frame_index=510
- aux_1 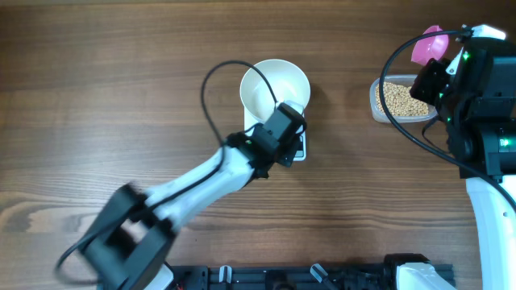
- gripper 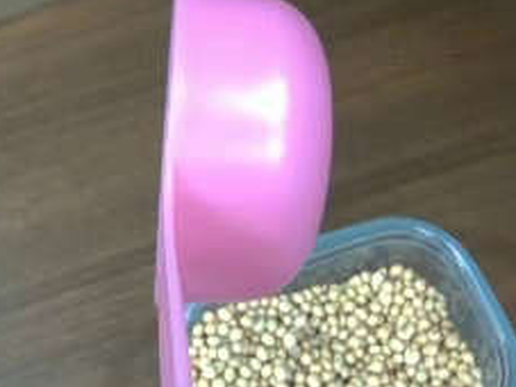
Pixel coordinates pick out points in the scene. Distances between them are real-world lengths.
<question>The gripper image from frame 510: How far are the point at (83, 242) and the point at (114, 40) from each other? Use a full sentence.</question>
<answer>The segment joining the point at (83, 242) and the point at (114, 40) has a length of 16.2 cm.</answer>
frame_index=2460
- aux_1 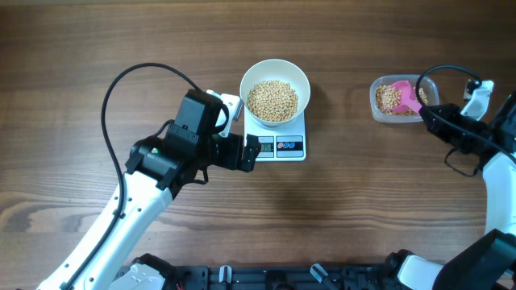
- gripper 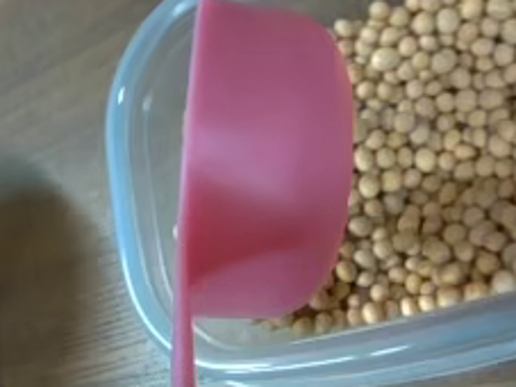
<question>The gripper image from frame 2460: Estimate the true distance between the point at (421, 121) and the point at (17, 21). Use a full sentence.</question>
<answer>As the crow flies, the point at (421, 121) to the point at (17, 21) is 24.9 cm.</answer>
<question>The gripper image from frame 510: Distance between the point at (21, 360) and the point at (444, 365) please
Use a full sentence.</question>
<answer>The distance of the point at (21, 360) from the point at (444, 365) is about 24.3 cm.</answer>
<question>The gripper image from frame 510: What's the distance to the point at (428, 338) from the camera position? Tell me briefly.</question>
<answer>The point at (428, 338) sits 38.7 cm from the camera.</answer>
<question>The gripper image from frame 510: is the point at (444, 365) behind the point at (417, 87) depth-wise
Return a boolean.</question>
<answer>false</answer>
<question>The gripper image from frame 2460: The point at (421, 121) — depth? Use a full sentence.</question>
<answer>The point at (421, 121) appears at a camera distance of 21.5 cm.</answer>
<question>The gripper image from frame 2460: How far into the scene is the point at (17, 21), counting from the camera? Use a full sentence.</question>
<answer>Measured from the camera, the point at (17, 21) is 37.9 cm away.</answer>
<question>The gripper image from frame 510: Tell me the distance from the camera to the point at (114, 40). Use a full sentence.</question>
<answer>The point at (114, 40) lies at roughly 53.9 cm from the camera.</answer>
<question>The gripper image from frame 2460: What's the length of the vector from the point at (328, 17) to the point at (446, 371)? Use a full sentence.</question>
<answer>The actual distance between the point at (328, 17) and the point at (446, 371) is close to 11.1 cm.</answer>
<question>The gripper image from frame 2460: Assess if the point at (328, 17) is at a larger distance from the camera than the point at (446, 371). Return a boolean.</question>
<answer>true</answer>
